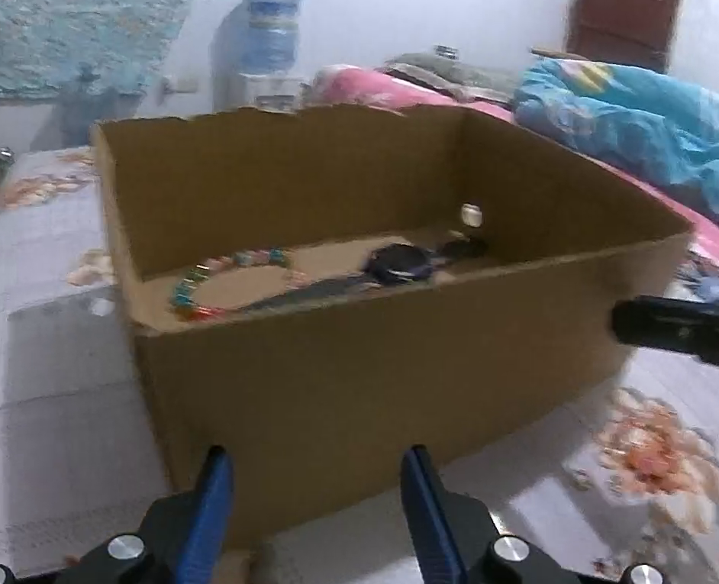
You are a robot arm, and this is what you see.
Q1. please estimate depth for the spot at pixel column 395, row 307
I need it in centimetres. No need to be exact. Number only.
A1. 12

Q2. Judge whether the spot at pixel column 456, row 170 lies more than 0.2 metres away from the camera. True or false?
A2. True.

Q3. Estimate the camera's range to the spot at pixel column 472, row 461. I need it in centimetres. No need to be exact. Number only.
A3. 21

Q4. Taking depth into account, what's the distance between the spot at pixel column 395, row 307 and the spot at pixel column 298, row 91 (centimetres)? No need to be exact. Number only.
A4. 202

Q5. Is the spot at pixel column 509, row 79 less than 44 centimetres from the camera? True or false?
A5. False.

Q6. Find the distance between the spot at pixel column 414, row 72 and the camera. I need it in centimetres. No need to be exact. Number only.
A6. 92

